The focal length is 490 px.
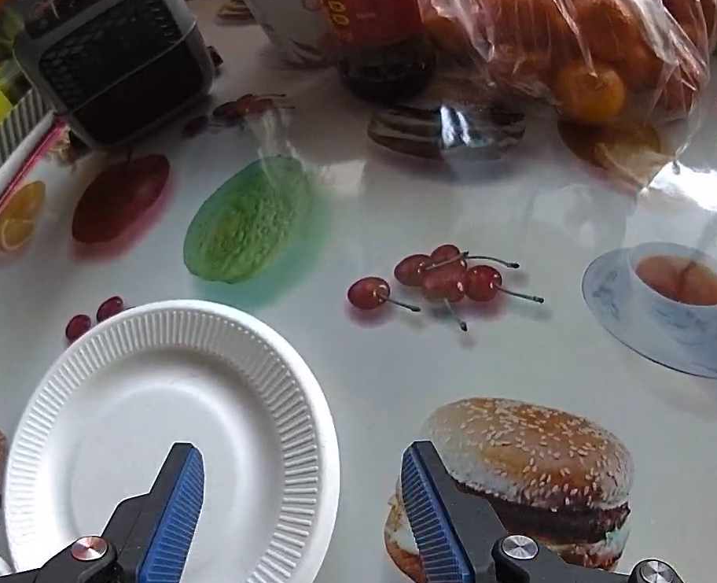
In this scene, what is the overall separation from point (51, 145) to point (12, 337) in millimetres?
212

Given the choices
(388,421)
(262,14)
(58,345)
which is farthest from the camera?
(262,14)

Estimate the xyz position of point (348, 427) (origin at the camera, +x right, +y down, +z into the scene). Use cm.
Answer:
(-0.3, 5.5, 19.3)

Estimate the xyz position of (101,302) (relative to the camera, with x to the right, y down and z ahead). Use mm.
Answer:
(-151, 5, 259)

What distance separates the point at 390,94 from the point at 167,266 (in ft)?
0.571

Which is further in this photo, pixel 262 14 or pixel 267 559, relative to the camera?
pixel 262 14

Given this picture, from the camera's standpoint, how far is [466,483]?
171 mm

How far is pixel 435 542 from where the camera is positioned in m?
0.086

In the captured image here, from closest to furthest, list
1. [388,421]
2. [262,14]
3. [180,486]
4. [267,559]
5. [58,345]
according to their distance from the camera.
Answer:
[180,486]
[267,559]
[388,421]
[58,345]
[262,14]

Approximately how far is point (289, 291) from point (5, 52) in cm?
55.6

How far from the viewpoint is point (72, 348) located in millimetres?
222

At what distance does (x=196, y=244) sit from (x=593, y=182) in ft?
0.723

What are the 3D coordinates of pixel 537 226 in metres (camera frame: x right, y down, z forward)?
(0.088, -0.032, 0.224)

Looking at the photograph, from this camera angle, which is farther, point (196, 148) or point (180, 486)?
point (196, 148)

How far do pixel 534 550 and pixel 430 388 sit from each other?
0.122m

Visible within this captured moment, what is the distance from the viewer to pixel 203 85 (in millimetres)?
325

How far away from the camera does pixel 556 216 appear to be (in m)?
0.225

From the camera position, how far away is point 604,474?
0.529 ft

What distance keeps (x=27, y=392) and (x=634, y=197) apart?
0.362 meters

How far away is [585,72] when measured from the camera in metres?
0.228

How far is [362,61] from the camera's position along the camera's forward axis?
0.276 metres

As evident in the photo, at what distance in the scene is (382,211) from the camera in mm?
247

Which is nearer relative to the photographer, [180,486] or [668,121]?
[180,486]
